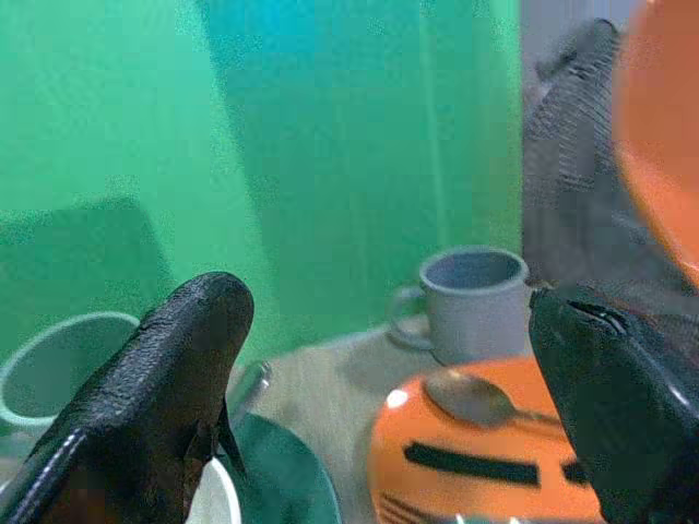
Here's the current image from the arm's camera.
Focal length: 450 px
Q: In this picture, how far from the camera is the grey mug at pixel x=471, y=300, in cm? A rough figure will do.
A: Depth: 35 cm.
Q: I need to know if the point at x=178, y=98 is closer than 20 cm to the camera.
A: no
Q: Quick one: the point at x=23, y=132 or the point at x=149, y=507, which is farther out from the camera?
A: Farther: the point at x=23, y=132
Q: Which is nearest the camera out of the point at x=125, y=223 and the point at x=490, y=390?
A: the point at x=490, y=390
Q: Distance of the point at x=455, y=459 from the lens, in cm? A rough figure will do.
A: It's roughly 28 cm from the lens.
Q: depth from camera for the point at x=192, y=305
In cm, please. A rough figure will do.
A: Depth: 8 cm.
